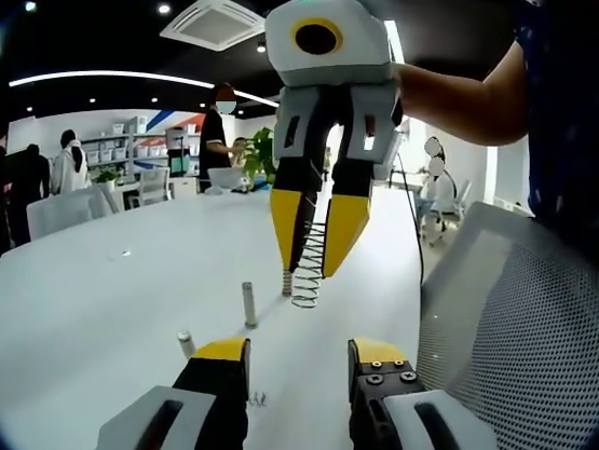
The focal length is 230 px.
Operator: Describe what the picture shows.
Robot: A gripper with yellow-tipped jaws holds a metal spring above a white table with small upright metal pins, while another gripper's jaws show at the bottom and people are in the office behind.
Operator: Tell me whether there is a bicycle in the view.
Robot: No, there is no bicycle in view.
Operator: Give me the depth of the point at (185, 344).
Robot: 148 mm
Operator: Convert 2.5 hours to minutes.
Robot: 150 minutes
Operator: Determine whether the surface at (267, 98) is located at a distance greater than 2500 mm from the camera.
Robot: yes
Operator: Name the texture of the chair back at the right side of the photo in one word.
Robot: Mesh
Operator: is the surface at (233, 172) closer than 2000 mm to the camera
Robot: yes
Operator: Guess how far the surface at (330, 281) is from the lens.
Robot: 361 mm
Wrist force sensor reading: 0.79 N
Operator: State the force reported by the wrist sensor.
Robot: The wrist sensor reports a force of 0.79 N.
